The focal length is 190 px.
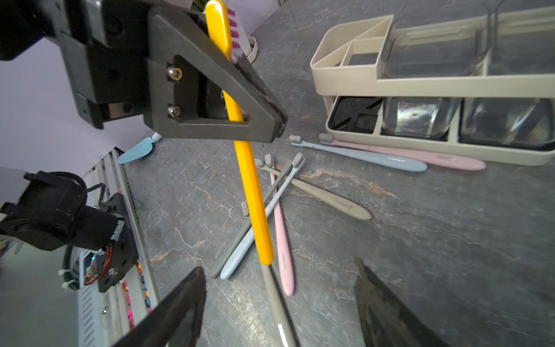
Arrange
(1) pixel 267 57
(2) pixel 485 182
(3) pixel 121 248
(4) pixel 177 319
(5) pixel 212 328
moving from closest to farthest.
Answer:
(4) pixel 177 319
(2) pixel 485 182
(5) pixel 212 328
(3) pixel 121 248
(1) pixel 267 57

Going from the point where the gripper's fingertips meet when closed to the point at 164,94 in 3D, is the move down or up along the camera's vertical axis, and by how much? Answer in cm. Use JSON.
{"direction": "up", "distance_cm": 8.9}

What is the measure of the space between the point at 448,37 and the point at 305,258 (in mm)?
262

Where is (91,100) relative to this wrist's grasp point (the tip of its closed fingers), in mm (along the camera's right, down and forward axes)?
(-94, -82, 1)

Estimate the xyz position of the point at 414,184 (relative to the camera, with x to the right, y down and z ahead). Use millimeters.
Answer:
(157, 17, 225)

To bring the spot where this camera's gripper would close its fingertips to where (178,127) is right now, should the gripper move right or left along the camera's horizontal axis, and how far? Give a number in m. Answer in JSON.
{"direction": "left", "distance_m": 0.061}

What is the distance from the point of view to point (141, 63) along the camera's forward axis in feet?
0.345

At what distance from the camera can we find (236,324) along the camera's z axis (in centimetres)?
22.3

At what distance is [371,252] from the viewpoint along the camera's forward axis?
20.8 cm

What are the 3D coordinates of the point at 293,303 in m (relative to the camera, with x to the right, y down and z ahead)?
(0.016, 0.137, 0.211)

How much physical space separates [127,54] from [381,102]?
0.972 feet

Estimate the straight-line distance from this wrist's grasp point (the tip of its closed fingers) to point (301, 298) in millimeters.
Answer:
143

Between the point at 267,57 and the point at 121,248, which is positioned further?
the point at 267,57

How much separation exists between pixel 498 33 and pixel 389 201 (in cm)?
16.9

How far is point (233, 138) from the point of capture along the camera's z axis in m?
0.112

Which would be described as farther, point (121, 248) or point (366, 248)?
point (121, 248)

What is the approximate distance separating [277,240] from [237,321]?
0.310 feet

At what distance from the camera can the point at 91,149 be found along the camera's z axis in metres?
0.550

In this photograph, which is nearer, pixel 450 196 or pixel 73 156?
pixel 450 196

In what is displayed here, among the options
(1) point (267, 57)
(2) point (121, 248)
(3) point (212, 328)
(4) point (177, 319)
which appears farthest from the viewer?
(1) point (267, 57)

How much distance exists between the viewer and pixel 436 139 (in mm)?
225

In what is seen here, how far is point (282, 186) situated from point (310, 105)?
0.536ft

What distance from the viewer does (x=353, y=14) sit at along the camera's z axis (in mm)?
455

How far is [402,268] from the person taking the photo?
191mm

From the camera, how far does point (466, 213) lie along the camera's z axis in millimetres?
194

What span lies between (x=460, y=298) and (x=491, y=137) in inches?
5.97

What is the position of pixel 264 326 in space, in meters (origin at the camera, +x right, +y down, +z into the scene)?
(-0.016, 0.160, 0.211)
